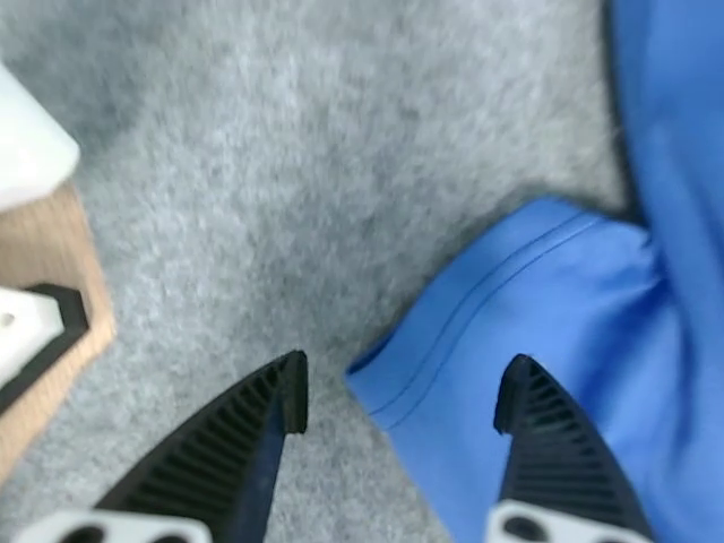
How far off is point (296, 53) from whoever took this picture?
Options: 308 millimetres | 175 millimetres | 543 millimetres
175 millimetres

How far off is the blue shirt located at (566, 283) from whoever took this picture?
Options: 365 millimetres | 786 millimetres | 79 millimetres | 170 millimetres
170 millimetres

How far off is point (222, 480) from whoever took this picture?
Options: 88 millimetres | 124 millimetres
88 millimetres

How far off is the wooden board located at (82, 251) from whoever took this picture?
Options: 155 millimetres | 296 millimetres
155 millimetres

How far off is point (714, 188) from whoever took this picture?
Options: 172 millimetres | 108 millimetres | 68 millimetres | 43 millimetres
172 millimetres

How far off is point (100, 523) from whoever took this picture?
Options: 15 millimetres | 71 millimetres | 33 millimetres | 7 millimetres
71 millimetres

